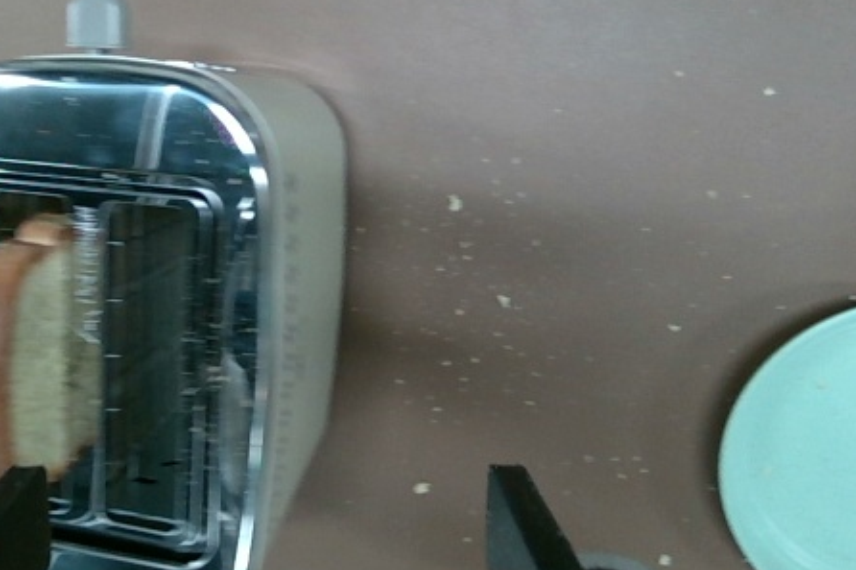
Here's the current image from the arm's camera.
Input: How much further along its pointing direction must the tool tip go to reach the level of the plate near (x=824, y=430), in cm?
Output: 24.7cm.
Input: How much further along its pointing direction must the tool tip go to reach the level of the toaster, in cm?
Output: 12.6cm.
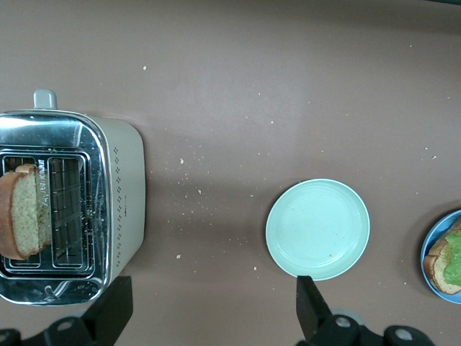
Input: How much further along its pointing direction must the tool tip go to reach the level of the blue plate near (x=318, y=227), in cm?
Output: 37.3cm.
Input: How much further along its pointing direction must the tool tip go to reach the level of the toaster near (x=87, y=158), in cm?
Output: 17.3cm.
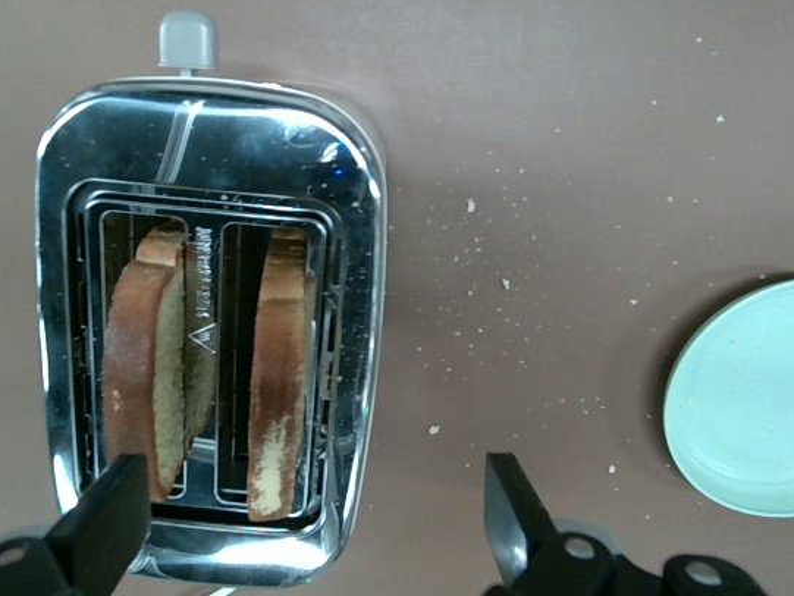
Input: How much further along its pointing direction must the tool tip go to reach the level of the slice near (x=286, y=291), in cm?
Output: 6.9cm.
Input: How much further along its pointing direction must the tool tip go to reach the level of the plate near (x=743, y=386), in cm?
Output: 26.9cm.
